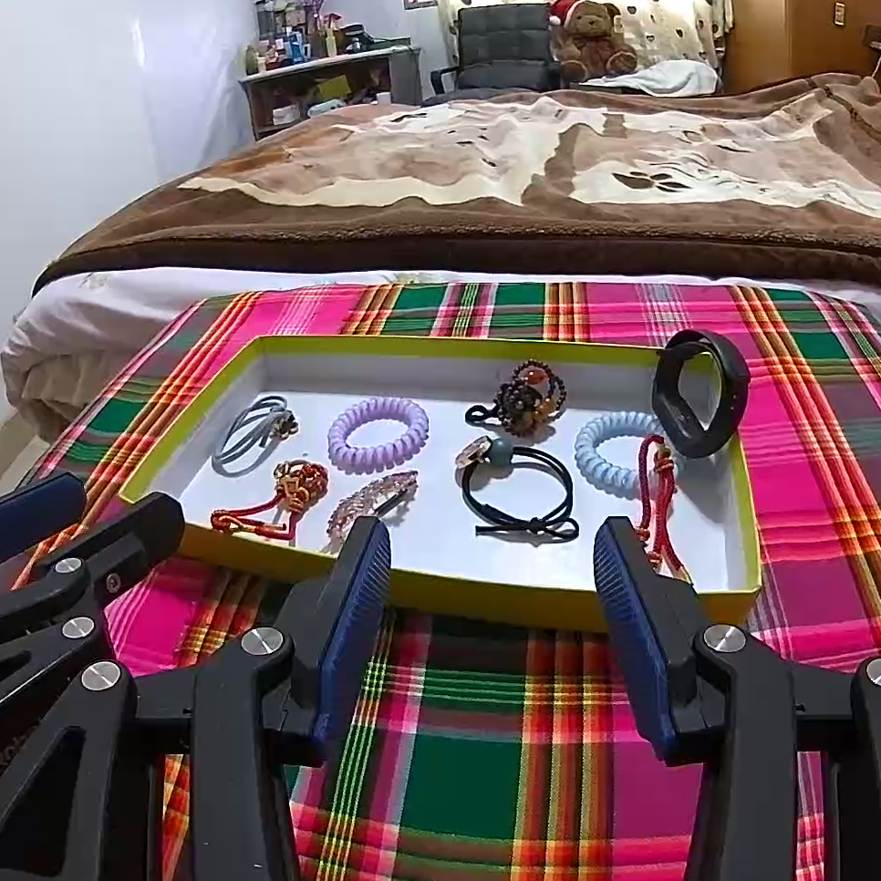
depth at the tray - 318 millimetres
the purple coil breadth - 53 millimetres
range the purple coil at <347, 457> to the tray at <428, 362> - 76 millimetres
